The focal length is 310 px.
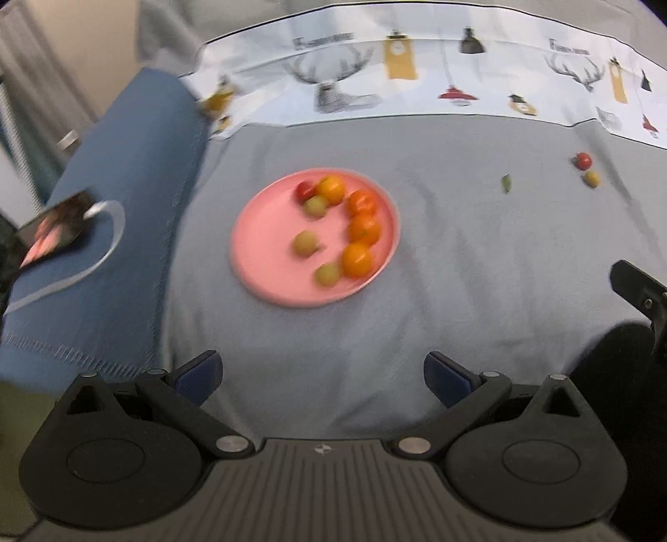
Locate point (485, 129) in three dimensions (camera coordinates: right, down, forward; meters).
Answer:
(0.275, -0.258, 0.439)

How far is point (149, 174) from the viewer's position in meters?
0.355

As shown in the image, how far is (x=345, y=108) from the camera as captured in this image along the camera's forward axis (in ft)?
1.673

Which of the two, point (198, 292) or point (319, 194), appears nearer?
point (198, 292)

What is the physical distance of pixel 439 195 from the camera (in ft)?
1.276

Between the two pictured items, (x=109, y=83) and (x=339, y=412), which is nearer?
(x=339, y=412)

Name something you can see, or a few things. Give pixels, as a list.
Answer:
- phone (50, 232)

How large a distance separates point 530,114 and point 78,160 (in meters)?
0.785

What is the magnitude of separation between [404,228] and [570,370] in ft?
0.880

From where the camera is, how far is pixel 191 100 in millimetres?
472

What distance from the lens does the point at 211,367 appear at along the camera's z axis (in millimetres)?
125

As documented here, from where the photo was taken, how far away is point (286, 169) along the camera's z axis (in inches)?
17.82

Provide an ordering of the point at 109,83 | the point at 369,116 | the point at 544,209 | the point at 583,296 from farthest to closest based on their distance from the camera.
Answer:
1. the point at 109,83
2. the point at 369,116
3. the point at 544,209
4. the point at 583,296

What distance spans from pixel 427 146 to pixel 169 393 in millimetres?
478

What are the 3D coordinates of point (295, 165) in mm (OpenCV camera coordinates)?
(-47, -175, 455)

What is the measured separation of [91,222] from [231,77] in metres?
0.459

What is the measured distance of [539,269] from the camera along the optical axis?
31.4cm

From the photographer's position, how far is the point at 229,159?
1.544 ft
